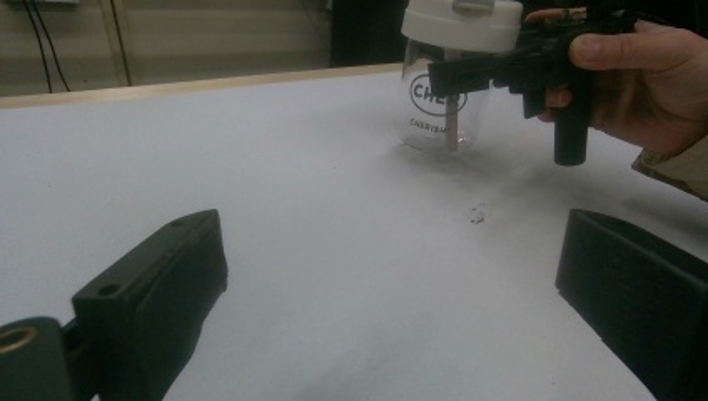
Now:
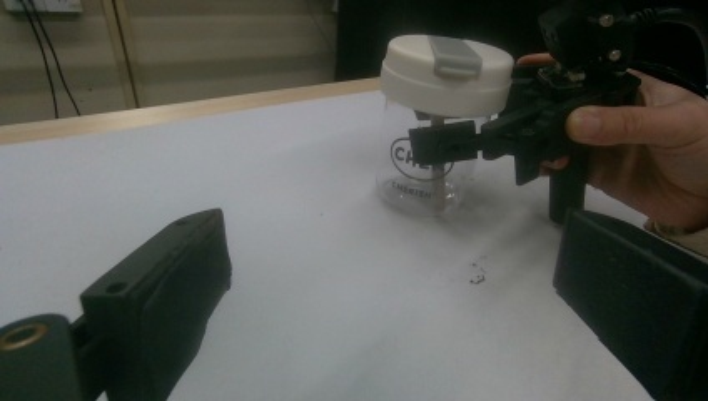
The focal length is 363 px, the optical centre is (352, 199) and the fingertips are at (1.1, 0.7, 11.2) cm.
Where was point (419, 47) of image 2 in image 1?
out of view
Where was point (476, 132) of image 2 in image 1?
[489, 62]
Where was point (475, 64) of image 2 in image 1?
[488, 1]
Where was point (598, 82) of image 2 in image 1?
[598, 18]
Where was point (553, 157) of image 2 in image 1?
[557, 85]
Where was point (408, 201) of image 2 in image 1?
[424, 138]
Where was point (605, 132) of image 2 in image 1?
[603, 55]
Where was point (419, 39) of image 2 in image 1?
out of view
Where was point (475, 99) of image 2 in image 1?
[488, 34]
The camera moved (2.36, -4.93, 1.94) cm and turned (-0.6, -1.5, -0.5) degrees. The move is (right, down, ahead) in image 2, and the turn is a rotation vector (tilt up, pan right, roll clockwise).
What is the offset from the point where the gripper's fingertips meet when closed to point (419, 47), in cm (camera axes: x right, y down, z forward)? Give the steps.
Match in image 1: out of view, so can't triangulate
Depth by eye ≈ 21.7 cm
Right of the camera = (x - centre x) × depth / focal length = (419 - 352) × 21.7 / 363 = 4.0 cm
Down from the camera = (y - centre y) × depth / focal length = (47 - 199) × 21.7 / 363 = -9.1 cm
From the fingertips = (right, down, depth) - fingertips = (4.0, -9.1, 21.7) - (1.1, 0.7, 11.2) = (2.9, -9.8, 10.5) cm
Would closing now pinch that exact spot? no
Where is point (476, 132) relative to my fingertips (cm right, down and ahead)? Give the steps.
Match in image 1: (489, 62)
Lens distortion: small
Corrected for the turn = (489, 62) rotated by (0.6, 1.5, 0.5) degrees = (502, 57)
Shift in y = 57 - 132 = -75 px
Pixels from centre = 57 - 199 = -142 px
Depth = (focal length × move down - pixels from centre × move ahead) / shift = (363 × (-4.93) - (-142) × 1.94) / (-75) = (-1789.59 - (-275.48)) / (-75) = -1514.11 / (-75) = 20.2 cm
Right of the camera = (x - centre x) × depth / focal length = (476 - 352) × 20.2 / 363 = 6.9 cm
Down from the camera = (y - centre y) × depth / focal length = (132 - 199) × 20.2 / 363 = -3.7 cm
From the fingertips = (right, down, depth) - fingertips = (6.9, -3.7, 20.2) - (1.1, 0.7, 11.2) = (5.8, -4.4, 9.0) cm
Would closing now pinch that exact spot? no
